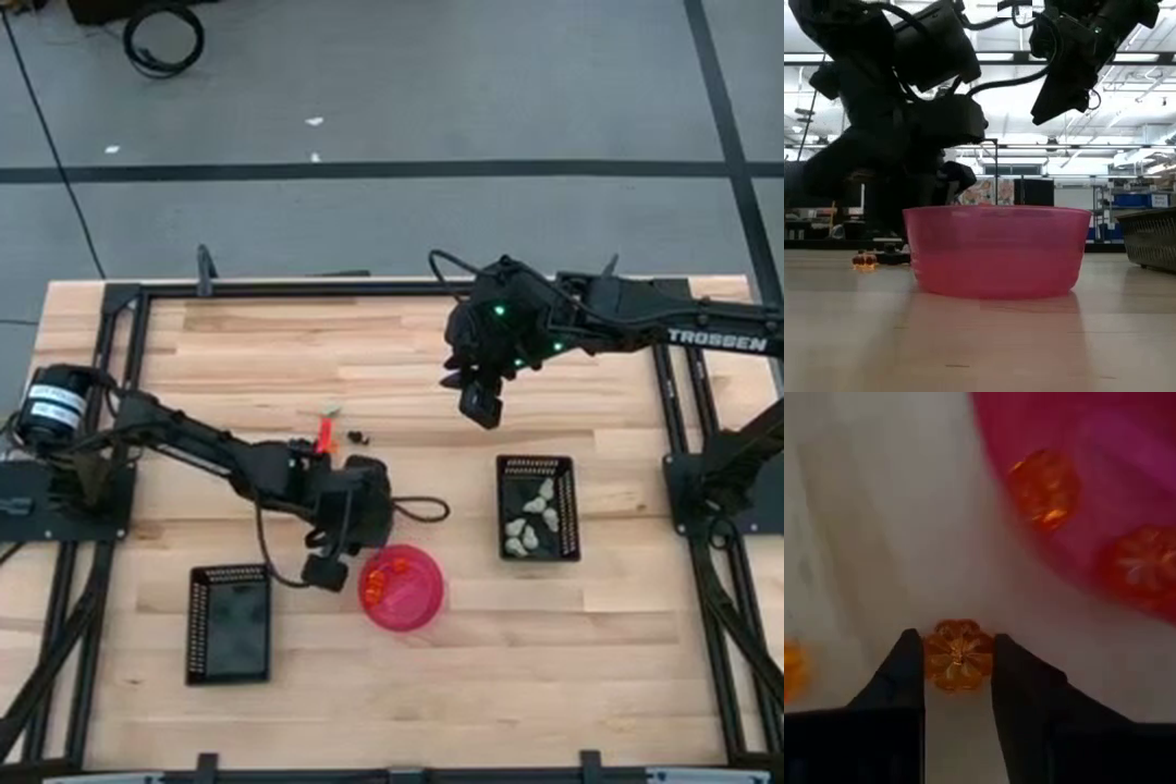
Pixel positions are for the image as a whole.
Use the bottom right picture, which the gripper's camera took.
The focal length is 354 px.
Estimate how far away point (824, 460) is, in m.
0.12
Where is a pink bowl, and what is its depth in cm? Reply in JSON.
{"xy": [1162, 599], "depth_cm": 11.0}
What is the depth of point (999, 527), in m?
0.12
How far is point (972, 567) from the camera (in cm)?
11.7
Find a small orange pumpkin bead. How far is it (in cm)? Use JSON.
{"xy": [957, 654], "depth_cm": 10.8}
